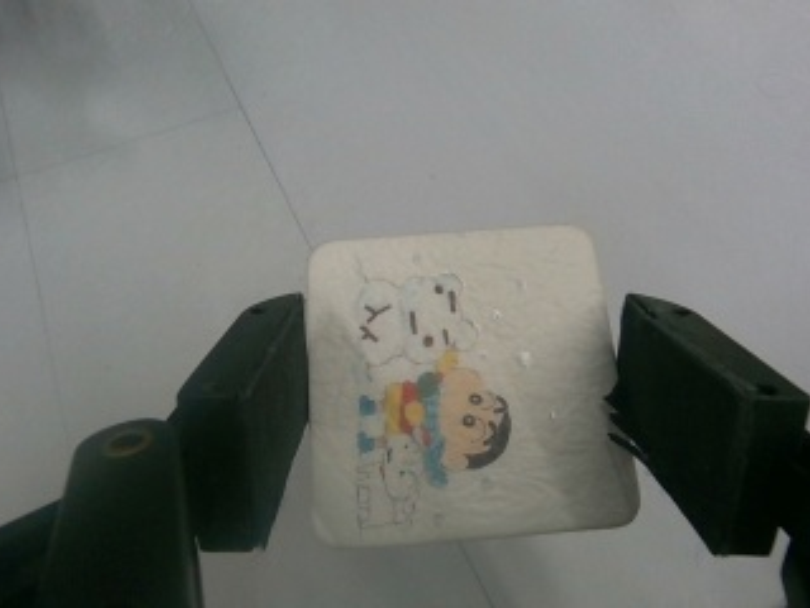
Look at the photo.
Width across the cartoon tile, please. (Unit: cm)
4.7 cm.
Depth estimate for the cartoon tile, please. (Unit: cm)
8.7 cm.
